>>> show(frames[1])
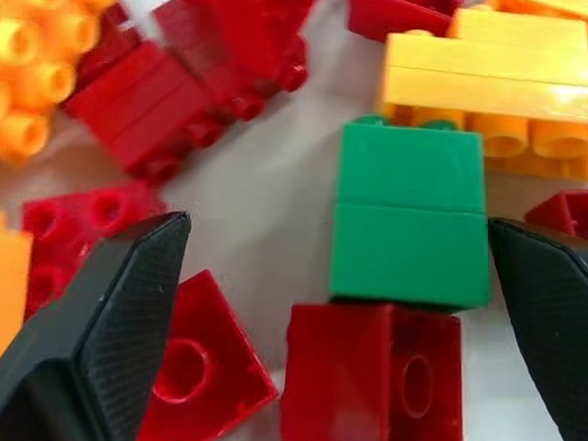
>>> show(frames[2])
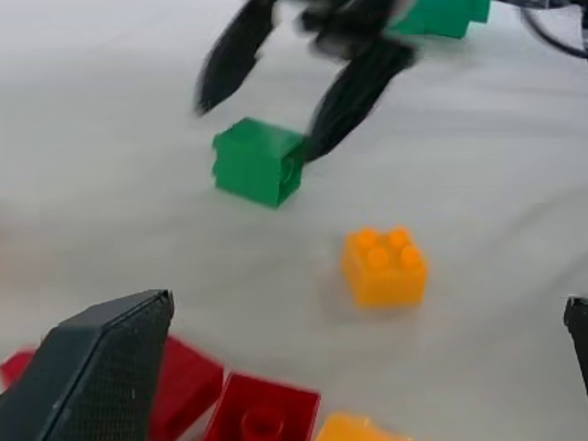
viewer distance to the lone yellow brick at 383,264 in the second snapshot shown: 25.6 centimeters
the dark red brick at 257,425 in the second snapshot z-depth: 18.4 centimeters
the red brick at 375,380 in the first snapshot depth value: 8.3 centimeters
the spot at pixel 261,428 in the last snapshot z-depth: 18.4 centimeters
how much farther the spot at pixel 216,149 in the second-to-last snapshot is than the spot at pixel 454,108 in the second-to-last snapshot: 2.9 centimeters
